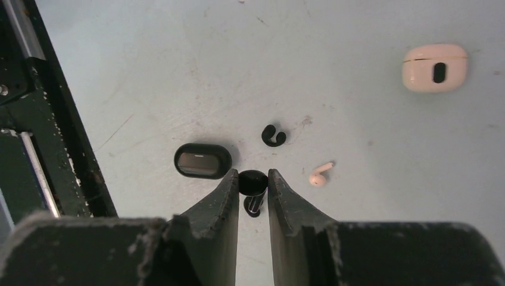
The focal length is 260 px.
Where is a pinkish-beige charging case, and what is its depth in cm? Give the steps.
Pixel: (435, 62)
Edges: (435, 44), (435, 92)
Size in pixels = 92 − 44 = 48 px
Physical size ≈ 4.5 cm
Depth = focal length × physical size / size in pixels = 260 × 4.5 / 48 = 24.4 cm
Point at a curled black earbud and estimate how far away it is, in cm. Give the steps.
Pixel: (268, 131)
Edges: (263, 131), (283, 143)
Size in pixels = √((283 − 263)² + (143 − 131)²) = 23 px
Physical size ≈ 2.5 cm
Depth = focal length × physical size / size in pixels = 260 × 2.5 / 23 = 28.3 cm
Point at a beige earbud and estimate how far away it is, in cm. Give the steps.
Pixel: (316, 179)
Edges: (315, 185), (324, 164)
Size in pixels = √((324 − 315)² + (185 − 164)²) = 23 px
Physical size ≈ 2.5 cm
Depth = focal length × physical size / size in pixels = 260 × 2.5 / 23 = 28.3 cm
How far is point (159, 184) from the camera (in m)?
0.317
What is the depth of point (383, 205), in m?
0.276
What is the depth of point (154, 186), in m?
0.319
